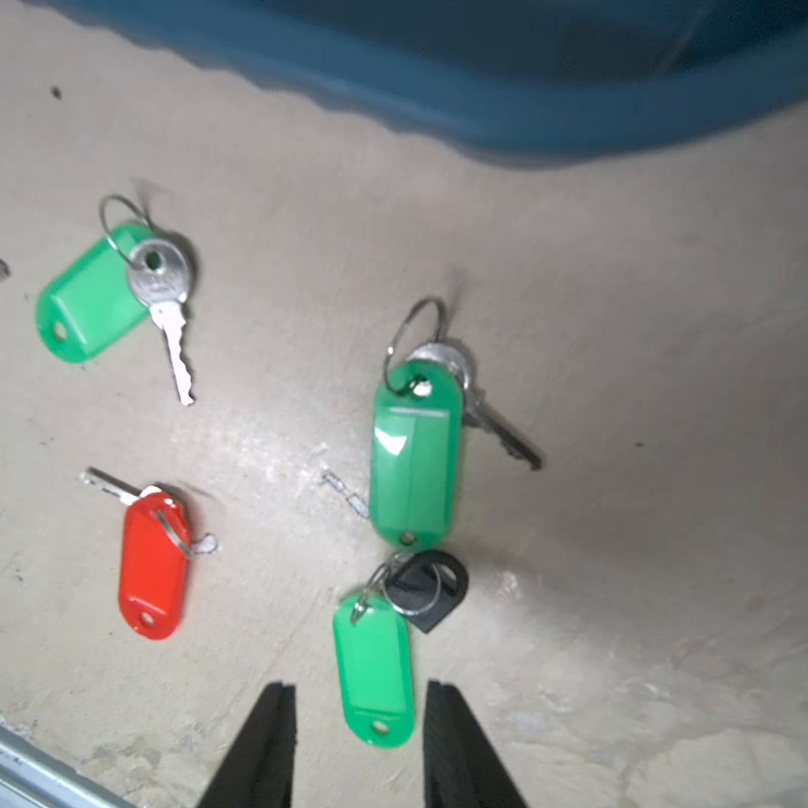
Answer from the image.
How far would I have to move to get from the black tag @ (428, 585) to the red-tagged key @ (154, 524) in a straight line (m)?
I'd say 0.082 m.

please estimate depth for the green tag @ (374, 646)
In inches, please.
Somewhere near 5.7 in.

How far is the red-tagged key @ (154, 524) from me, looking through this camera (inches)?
Roughly 5.8 in from the viewpoint.

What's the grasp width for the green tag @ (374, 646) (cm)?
2.2 cm, roughly.

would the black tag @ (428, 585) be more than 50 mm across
No

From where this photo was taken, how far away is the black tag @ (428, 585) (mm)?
The black tag @ (428, 585) sits about 135 mm away.

